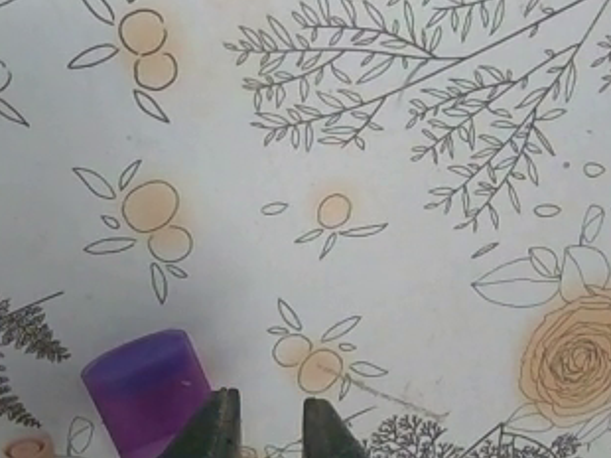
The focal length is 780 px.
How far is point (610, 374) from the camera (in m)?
0.222
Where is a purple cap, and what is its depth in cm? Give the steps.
Pixel: (146, 385)
Edge pixels: (103, 421), (202, 373)
Size in pixels = √((202 − 103)² + (421 − 373)²) = 110 px
Physical size ≈ 2.6 cm
Depth = focal length × physical size ÷ size in pixels = 780 × 2.6 ÷ 110 = 18.4 cm
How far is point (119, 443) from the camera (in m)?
0.183
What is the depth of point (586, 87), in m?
0.186
